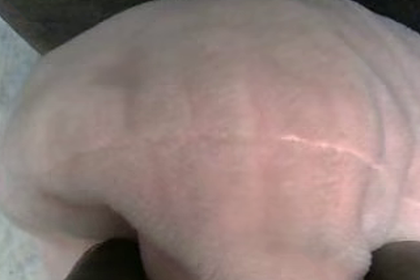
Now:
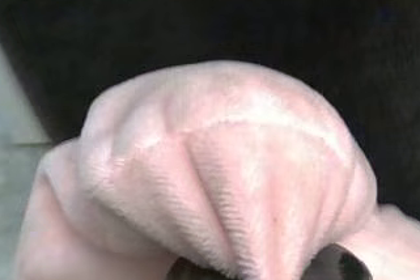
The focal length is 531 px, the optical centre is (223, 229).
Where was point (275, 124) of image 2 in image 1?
moved
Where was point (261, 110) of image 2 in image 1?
moved
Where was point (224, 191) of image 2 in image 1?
moved
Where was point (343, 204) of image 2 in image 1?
moved
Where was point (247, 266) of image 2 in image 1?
moved
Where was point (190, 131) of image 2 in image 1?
moved
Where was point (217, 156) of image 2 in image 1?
moved
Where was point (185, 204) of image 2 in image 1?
moved
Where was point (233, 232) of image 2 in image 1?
moved
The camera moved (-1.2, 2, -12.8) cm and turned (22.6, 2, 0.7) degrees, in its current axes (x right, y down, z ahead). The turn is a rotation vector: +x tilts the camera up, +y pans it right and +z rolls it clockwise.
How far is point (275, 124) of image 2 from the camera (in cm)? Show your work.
In image 1: it moved, so can't triangulate
Depth by eye ≈ 8.1 cm
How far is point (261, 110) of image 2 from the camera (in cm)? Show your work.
In image 1: it moved, so can't triangulate
Depth by eye ≈ 8.2 cm
